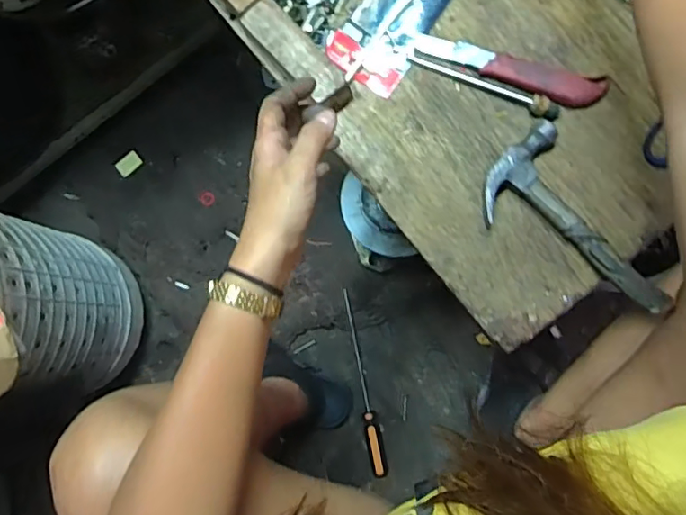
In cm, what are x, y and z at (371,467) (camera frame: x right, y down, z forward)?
(4.3, 31.3, 83.1)

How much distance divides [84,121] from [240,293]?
2.173 ft

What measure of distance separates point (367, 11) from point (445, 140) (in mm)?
156

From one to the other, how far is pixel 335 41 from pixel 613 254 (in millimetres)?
343

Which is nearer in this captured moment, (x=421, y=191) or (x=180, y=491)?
(x=180, y=491)

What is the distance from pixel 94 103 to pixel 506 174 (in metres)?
0.677

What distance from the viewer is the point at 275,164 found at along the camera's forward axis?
0.388 m

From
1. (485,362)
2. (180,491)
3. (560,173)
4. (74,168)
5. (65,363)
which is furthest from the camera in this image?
(74,168)

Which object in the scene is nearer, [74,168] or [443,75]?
[443,75]

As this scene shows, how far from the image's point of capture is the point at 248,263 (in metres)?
0.379

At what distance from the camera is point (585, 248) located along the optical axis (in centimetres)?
52.5

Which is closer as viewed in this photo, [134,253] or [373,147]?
[373,147]

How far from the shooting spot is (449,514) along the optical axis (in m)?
0.340

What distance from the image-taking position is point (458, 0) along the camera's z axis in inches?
22.62

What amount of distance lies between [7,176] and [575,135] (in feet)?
2.523

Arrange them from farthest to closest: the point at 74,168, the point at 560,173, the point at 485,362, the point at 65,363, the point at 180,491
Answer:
the point at 74,168
the point at 485,362
the point at 65,363
the point at 560,173
the point at 180,491

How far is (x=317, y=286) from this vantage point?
0.872m

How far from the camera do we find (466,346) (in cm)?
84.1

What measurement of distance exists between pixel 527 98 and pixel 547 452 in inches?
14.15

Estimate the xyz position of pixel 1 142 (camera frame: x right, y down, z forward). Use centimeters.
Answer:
(-48.2, -16.2, 78.7)

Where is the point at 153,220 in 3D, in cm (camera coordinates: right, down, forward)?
(-30.8, -6.0, 90.5)

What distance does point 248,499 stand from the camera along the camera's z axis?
41.1cm

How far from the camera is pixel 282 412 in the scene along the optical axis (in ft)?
2.329
